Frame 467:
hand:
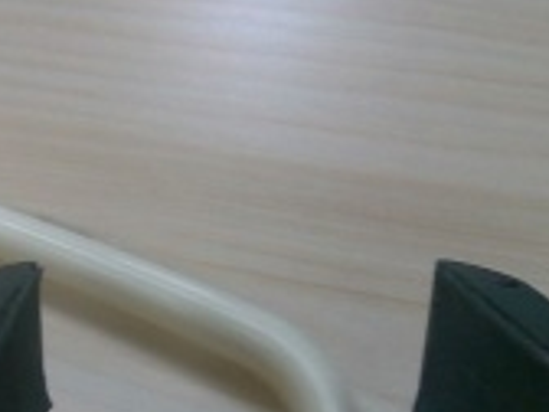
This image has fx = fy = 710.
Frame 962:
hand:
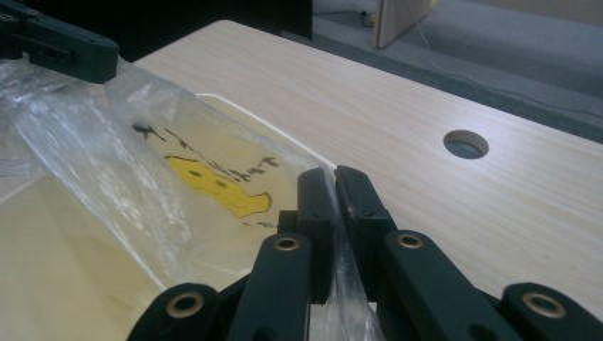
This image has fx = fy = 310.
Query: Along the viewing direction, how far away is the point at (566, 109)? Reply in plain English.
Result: The range from the camera to the point at (566, 109) is 130.3 centimeters.
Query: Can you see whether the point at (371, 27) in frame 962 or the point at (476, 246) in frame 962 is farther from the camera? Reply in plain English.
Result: Between the point at (371, 27) in frame 962 and the point at (476, 246) in frame 962, the one lying at greater depth is the point at (371, 27) in frame 962.
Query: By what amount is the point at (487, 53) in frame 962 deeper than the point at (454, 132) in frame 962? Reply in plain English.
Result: The extra depth of the point at (487, 53) in frame 962 over the point at (454, 132) in frame 962 is 125.4 centimeters.
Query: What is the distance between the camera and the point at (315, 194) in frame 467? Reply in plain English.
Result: The scene depth at the point at (315, 194) in frame 467 is 17.3 centimeters.
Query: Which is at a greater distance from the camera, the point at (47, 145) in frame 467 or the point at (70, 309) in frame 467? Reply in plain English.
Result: In terms of distance to the camera, between the point at (47, 145) in frame 467 and the point at (70, 309) in frame 467 the larger belongs to the point at (47, 145) in frame 467.
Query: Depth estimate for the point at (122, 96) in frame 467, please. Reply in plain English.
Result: The distance from the camera to the point at (122, 96) in frame 467 is 18.8 centimeters.
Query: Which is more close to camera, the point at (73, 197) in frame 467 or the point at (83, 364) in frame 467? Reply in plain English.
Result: Of the point at (73, 197) in frame 467 and the point at (83, 364) in frame 467, the camera is closer to the point at (83, 364) in frame 467.
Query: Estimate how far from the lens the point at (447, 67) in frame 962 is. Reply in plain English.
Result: The distance between the lens and the point at (447, 67) in frame 962 is 157.1 centimeters.
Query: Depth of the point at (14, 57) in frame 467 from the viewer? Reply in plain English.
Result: As far as I can tell, the point at (14, 57) in frame 467 is 19.5 centimeters from the camera.
